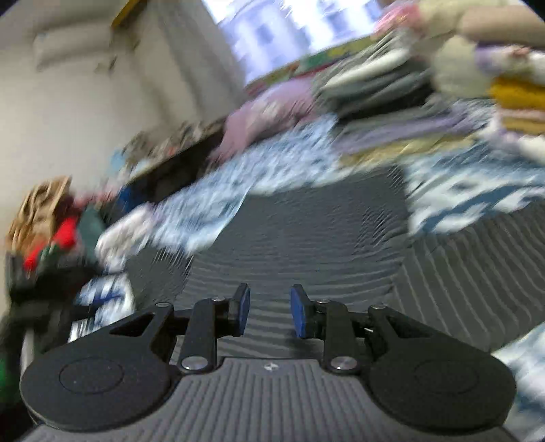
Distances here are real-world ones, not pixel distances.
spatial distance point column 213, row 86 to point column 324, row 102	167.6 centimeters
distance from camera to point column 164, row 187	207.4 centimeters
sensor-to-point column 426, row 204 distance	24.6 centimeters
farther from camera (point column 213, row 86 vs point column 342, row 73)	Point column 213, row 86
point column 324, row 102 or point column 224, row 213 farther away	Point column 224, row 213
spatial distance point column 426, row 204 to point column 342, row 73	28.7 centimeters
